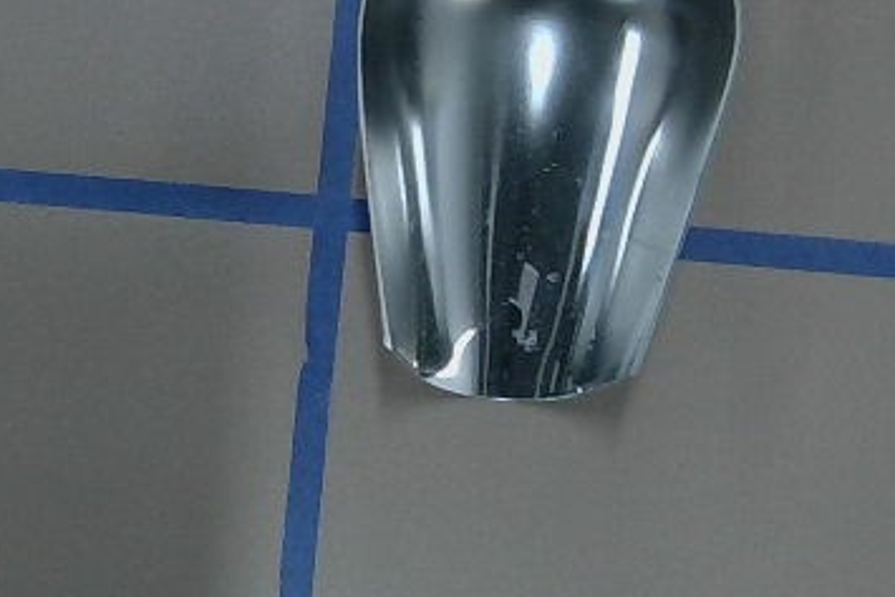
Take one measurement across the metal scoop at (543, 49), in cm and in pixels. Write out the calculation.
True size ≈ 9.5 cm
Opposite edges: (359, 49), (734, 49)
Size in the image = 734 − 359 = 375 px
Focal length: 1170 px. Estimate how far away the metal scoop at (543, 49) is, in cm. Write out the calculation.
Depth = focal length × true size ÷ size in the image = 1170 × 9.5 ÷ 375 = 29.6 cm
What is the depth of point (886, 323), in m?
0.331
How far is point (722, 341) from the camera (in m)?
0.333
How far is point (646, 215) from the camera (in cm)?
30.3
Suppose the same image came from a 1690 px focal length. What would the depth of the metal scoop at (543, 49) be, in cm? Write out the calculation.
Depth = focal length × true size ÷ size in the image = 1690 × 9.5 ÷ 375 = 42.8 cm
